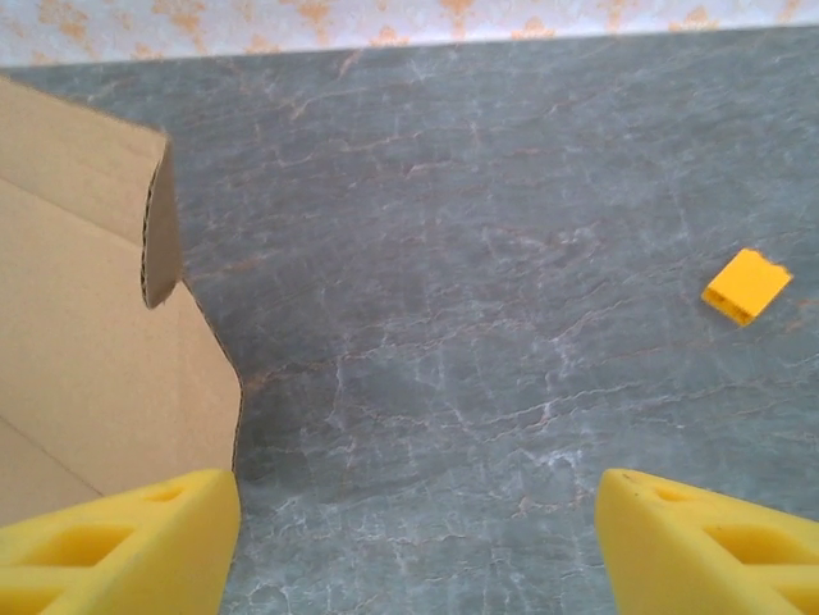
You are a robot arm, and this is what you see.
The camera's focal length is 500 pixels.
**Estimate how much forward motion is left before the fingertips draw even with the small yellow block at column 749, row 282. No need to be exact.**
21 centimetres.

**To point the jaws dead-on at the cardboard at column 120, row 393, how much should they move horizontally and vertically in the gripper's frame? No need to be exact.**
Left by 14 centimetres, down by 7 centimetres.

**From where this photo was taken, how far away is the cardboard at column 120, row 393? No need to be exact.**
23 centimetres.

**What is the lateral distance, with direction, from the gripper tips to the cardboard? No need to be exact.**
Left by 14 centimetres.

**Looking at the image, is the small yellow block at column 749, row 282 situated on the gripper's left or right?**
Right.

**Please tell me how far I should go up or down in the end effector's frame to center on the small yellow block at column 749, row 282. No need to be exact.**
Down by 5 centimetres.

